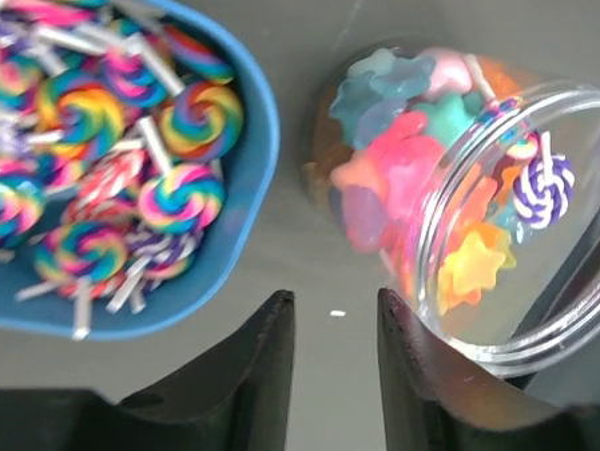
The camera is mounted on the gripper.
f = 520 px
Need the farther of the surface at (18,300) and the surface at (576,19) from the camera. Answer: The surface at (576,19)
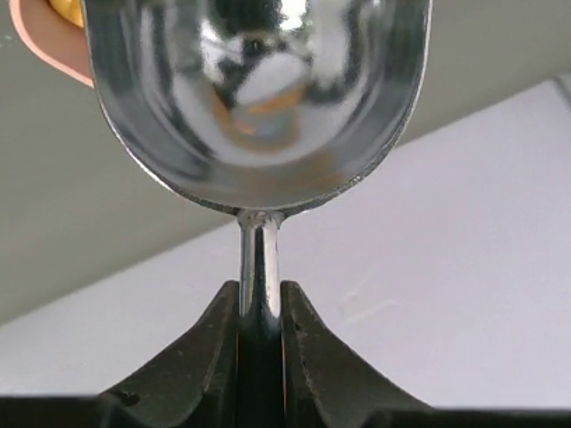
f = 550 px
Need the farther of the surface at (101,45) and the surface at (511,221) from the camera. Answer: The surface at (511,221)
